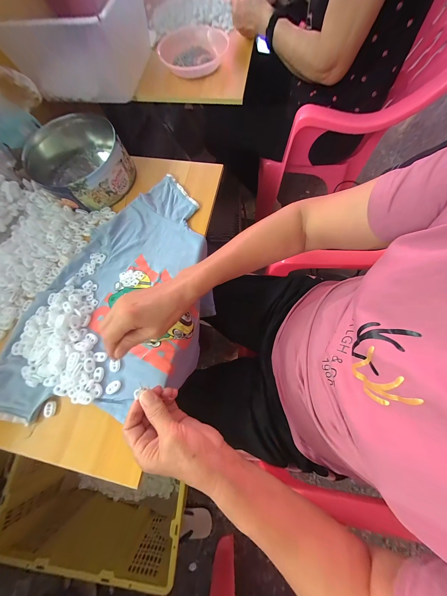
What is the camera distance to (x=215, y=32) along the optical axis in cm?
55.0

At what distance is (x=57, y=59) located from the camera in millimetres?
452

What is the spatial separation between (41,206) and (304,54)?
766 millimetres

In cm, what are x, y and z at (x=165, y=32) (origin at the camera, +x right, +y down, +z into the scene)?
(-19.0, -86.7, 65.6)

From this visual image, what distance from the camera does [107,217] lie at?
0.417 meters

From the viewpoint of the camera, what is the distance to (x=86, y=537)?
53.6 centimetres

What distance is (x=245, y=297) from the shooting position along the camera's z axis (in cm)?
49.6

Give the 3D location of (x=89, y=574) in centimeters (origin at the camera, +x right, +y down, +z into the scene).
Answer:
(-30.9, 63.8, 46.2)

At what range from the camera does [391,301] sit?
0.199 m

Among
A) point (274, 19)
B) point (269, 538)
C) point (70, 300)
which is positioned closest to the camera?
point (269, 538)

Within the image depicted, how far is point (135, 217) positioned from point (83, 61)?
41.0 cm

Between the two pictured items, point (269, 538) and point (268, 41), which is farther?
point (268, 41)

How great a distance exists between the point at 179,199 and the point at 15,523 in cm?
94.5

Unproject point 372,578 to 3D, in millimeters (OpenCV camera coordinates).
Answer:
(153, 287, 205)

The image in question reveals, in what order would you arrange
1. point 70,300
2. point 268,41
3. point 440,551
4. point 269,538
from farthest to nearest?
point 268,41
point 70,300
point 269,538
point 440,551

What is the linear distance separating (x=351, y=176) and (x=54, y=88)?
3.163ft

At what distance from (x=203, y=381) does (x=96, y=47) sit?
79.9 cm

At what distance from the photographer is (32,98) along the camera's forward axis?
1.353ft

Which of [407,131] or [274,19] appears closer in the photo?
[274,19]

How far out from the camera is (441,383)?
0.514 ft

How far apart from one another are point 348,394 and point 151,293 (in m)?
0.265

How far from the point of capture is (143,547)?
531 millimetres

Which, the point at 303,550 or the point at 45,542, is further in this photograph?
the point at 45,542
